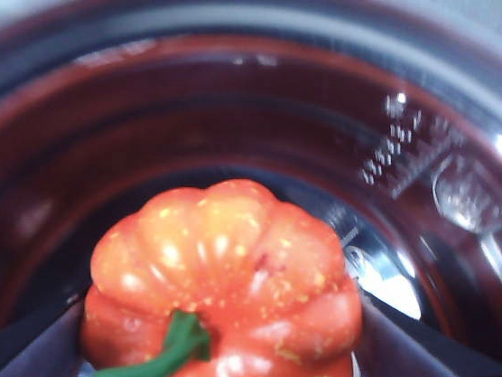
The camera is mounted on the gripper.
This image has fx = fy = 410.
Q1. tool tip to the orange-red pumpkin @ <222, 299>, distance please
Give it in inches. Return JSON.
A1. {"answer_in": 1.2}

